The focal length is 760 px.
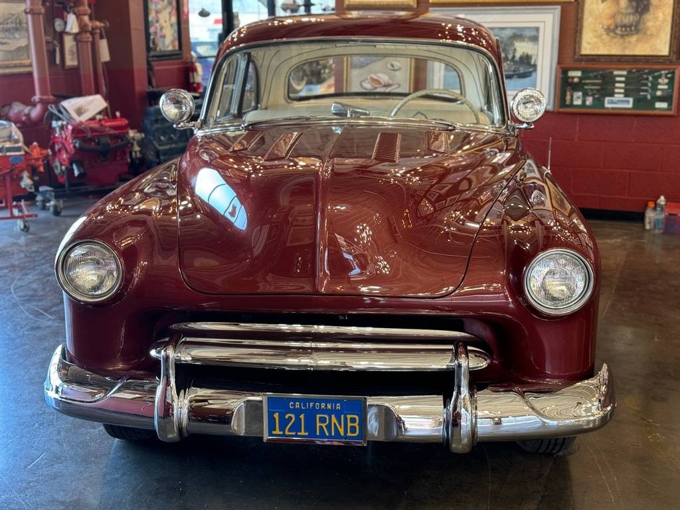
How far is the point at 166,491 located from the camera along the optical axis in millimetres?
2582

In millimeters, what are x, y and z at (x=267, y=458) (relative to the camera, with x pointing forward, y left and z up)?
(2779, 262, -740)

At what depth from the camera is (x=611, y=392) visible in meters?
2.37

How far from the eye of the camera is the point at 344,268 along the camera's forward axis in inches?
91.5

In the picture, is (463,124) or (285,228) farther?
(463,124)

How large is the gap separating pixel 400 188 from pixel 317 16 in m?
1.48

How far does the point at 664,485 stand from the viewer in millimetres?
2609

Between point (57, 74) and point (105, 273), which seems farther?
point (57, 74)

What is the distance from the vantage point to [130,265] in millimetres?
2377

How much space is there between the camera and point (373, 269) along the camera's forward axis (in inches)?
91.7

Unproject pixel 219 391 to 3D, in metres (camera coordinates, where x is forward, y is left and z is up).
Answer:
(2.25, 0.36, -0.40)

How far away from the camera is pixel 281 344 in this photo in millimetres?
2260

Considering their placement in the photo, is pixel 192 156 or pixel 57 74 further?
pixel 57 74

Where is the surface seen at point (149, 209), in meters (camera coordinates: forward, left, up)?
(2.59, 0.65, 0.15)

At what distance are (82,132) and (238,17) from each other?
5.47m

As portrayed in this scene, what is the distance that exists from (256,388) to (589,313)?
1033 millimetres

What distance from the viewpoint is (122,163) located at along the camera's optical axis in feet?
25.0

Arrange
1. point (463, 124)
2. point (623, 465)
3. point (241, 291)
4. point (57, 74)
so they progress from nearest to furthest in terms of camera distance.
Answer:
point (241, 291) → point (623, 465) → point (463, 124) → point (57, 74)

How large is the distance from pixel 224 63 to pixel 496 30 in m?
3.91

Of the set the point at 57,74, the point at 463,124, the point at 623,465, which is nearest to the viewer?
the point at 623,465

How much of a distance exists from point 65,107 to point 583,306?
6059 millimetres

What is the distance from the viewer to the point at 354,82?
20.5ft

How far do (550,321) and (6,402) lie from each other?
2.31m
